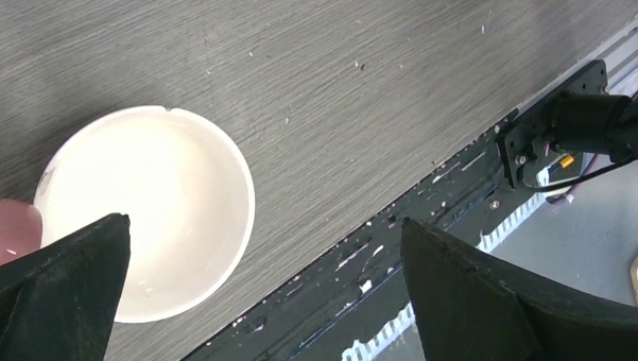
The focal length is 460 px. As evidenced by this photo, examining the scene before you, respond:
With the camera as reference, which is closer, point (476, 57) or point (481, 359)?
point (481, 359)

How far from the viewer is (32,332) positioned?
0.274 ft

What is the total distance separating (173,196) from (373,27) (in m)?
0.210

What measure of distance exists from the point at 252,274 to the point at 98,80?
17.7cm

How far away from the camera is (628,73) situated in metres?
0.627

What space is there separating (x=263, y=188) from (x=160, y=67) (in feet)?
0.374

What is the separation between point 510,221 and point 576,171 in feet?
0.433

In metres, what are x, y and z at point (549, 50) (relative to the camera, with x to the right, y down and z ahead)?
(0.247, -0.141, 0.518)

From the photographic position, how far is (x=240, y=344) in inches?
13.82

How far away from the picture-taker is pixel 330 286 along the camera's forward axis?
0.394 meters

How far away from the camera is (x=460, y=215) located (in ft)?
1.559

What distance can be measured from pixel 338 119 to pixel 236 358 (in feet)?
0.663

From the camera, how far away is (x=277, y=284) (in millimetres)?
362

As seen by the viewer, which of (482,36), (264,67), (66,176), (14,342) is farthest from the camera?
(482,36)

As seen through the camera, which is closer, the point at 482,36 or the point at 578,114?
the point at 482,36

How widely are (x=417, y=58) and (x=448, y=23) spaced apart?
1.91 inches

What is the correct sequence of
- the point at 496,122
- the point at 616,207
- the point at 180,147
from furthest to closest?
the point at 616,207, the point at 496,122, the point at 180,147

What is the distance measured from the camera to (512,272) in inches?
3.94

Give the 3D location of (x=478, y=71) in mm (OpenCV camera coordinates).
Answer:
(152, -105, 455)

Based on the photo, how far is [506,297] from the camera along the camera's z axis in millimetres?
88

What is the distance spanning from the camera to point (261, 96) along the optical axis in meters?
0.325

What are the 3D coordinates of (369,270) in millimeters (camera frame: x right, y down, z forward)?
(44, 79, 417)
